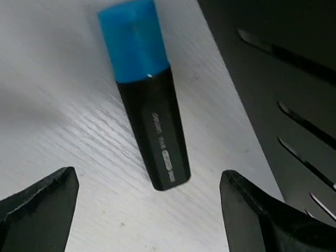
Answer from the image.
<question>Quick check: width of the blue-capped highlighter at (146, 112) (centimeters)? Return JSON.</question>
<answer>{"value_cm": 2.6}</answer>
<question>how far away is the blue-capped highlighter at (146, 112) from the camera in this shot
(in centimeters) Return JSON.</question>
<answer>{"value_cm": 16.7}</answer>
